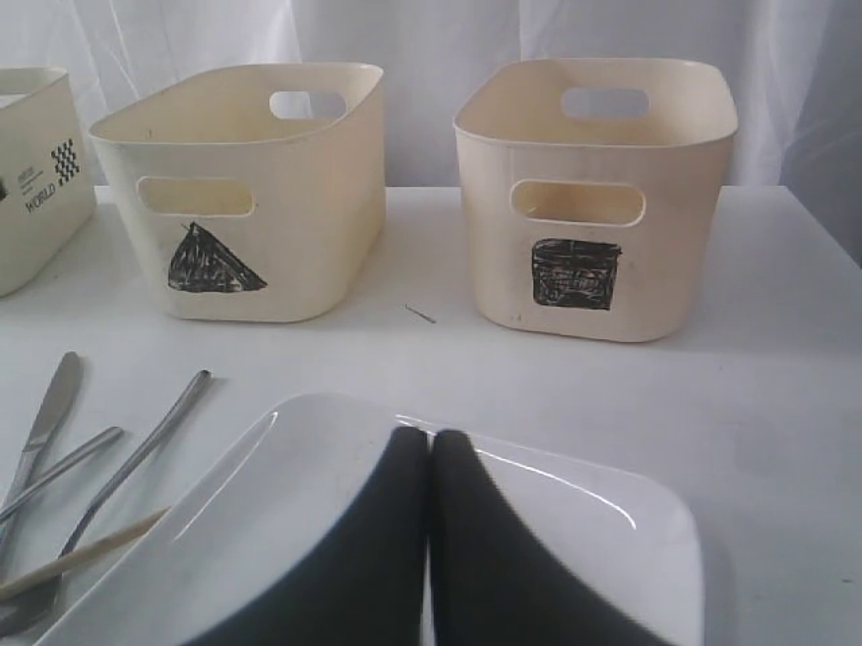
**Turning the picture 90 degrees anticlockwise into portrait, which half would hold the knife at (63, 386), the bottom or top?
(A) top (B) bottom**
(B)

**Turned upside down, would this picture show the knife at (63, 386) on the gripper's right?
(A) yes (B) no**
(A)

